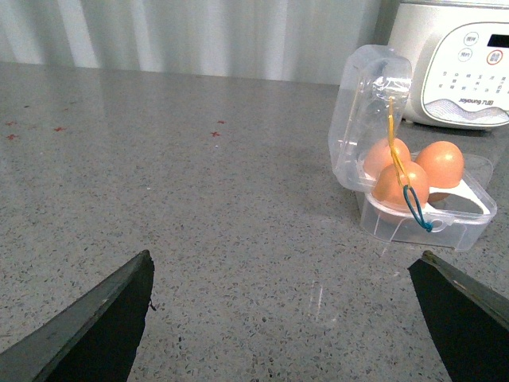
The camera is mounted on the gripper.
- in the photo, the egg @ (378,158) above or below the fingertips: above
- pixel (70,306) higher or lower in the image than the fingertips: lower
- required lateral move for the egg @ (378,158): right
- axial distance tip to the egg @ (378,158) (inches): 7
